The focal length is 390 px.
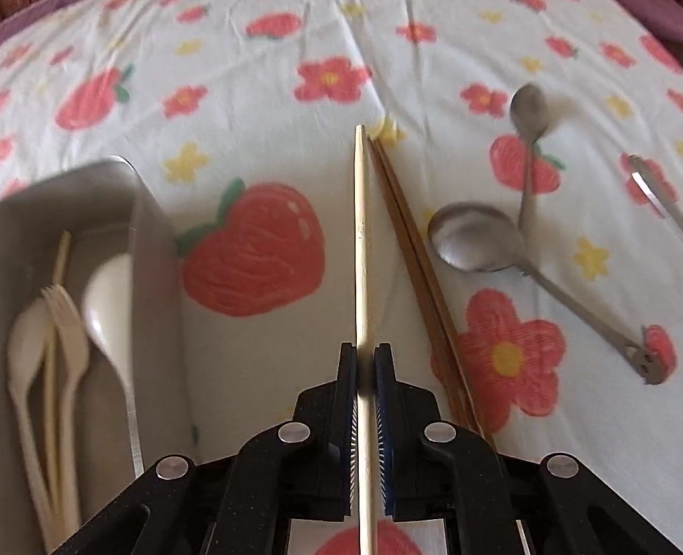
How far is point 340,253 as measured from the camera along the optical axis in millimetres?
198

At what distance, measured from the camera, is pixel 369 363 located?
0.389ft

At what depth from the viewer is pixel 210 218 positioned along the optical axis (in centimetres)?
20.9

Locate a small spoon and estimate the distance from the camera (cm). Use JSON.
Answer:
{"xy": [529, 111], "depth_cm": 22.4}

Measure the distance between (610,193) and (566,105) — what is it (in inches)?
3.30

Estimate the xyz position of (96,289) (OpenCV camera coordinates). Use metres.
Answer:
(-0.119, 0.007, 0.164)

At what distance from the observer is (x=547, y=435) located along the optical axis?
157mm

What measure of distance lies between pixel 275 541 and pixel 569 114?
0.307 meters

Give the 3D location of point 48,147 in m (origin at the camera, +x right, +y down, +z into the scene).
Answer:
(-0.243, -0.102, 0.245)

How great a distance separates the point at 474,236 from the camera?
0.649 feet

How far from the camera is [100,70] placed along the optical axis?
283 mm

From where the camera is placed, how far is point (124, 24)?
0.318 meters

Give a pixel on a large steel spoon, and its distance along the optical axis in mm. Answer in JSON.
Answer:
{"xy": [472, 245], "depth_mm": 196}

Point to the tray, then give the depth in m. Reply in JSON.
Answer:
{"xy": [148, 233], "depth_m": 0.160}

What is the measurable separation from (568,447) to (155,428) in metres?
0.180

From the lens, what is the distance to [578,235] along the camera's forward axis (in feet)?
0.652

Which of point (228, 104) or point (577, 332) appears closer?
point (577, 332)

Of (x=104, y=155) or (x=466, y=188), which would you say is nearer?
(x=466, y=188)

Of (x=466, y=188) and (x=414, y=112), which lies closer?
(x=466, y=188)

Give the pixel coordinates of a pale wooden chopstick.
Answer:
(361,233)

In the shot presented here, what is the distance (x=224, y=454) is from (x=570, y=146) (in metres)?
0.277
